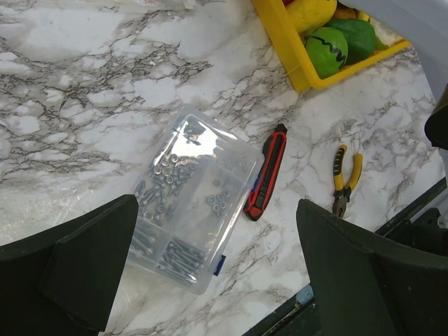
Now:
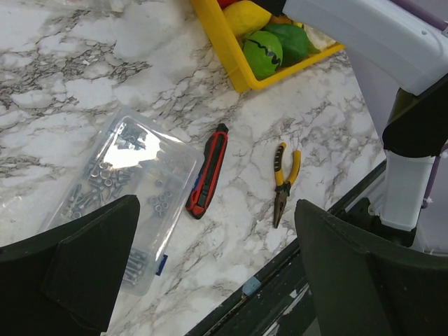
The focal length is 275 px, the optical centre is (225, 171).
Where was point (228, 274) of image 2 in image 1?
[283, 279]
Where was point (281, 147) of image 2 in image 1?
[341, 149]
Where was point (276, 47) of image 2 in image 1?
[342, 44]
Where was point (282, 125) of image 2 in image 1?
[342, 127]
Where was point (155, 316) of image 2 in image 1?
[209, 316]
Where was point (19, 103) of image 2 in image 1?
[93, 102]
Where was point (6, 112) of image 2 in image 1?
[83, 110]
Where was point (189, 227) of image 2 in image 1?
[245, 228]
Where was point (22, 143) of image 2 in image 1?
[94, 140]
